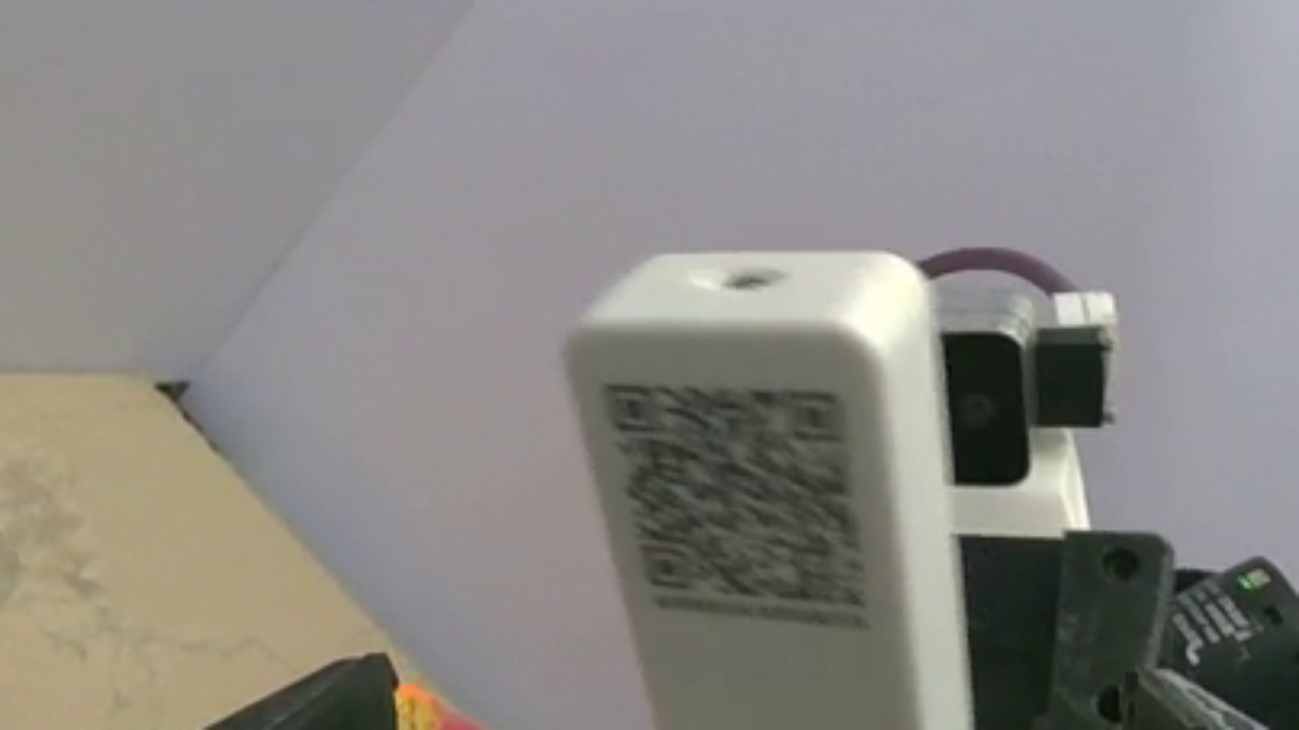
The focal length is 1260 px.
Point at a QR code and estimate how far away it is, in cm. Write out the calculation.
Position in the image: (741, 471)
Edges: (628, 504), (853, 504)
Size in the image = 853 - 628 = 225 px
True size: about 2.5 cm
Depth = focal length * true size / size in the image = 1260 * 2.5 / 225 = 14.0 cm
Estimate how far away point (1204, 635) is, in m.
0.33
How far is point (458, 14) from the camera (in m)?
0.83
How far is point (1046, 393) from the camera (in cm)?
29.0
